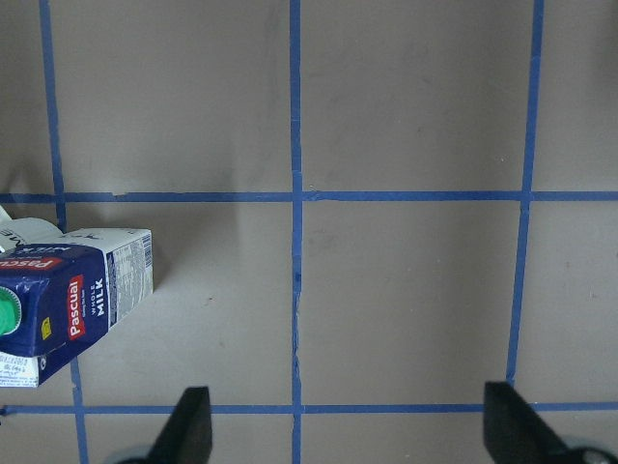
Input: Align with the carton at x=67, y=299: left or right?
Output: left
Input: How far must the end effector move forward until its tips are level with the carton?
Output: 152 millimeters
